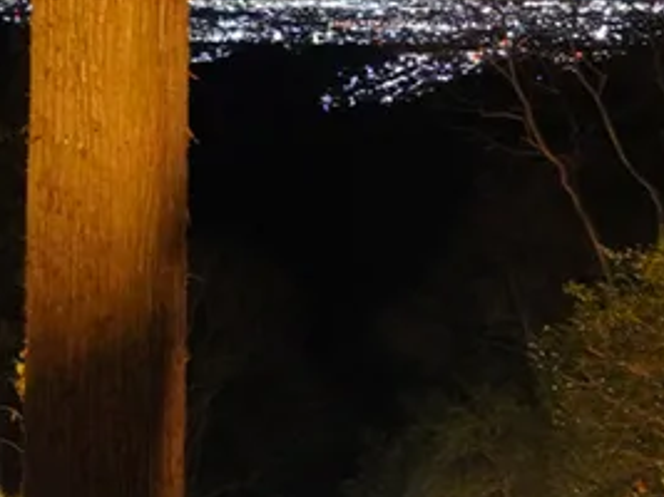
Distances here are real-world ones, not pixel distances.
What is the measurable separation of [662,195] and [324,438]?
14.4m

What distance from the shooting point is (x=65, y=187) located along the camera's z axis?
413 centimetres

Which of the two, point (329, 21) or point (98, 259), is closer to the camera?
point (98, 259)

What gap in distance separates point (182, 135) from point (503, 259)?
71.8ft

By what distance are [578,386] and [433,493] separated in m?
7.38

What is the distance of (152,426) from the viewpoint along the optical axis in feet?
13.9

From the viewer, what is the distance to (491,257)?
87.5 ft

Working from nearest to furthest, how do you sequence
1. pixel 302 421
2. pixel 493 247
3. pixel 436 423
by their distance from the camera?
pixel 436 423, pixel 493 247, pixel 302 421

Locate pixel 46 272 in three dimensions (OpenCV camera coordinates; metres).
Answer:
(-0.87, 0.07, 4.18)

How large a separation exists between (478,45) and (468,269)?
9469mm

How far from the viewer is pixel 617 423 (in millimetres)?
12120

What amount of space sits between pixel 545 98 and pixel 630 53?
156cm

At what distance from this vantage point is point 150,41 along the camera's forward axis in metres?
4.10

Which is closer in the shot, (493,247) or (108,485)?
(108,485)

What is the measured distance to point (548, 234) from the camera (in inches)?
992

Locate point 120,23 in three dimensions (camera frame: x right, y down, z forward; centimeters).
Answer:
(-62, -66, 406)

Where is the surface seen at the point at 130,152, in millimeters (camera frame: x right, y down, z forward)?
(-598, -285, 4122)

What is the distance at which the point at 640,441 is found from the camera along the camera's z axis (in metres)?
12.0

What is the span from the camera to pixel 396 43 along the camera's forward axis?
833 inches

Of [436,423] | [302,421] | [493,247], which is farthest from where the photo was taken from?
[302,421]

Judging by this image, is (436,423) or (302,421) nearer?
(436,423)

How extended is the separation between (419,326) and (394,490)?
7.05 metres

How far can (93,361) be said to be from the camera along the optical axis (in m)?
4.16
